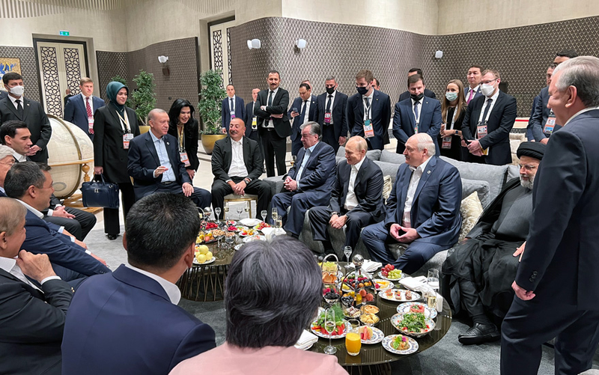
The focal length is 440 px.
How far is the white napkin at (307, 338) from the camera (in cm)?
219.9
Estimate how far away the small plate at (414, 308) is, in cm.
252.4
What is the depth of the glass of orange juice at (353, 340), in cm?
215.2
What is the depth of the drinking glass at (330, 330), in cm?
221.8
